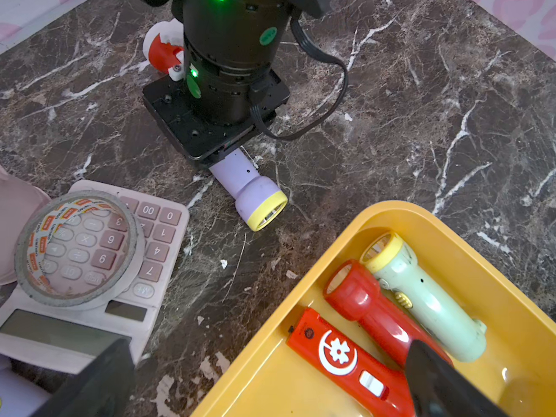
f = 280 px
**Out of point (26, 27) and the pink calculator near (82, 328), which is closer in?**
the pink calculator near (82, 328)

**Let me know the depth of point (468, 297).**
approx. 268 mm

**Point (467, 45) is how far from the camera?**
approx. 396 mm

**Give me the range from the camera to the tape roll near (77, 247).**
approx. 252 mm

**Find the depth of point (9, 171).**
approx. 279 mm

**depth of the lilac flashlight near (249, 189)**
approx. 266 mm

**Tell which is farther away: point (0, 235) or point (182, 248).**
point (182, 248)

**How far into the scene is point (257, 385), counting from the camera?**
approx. 258 mm

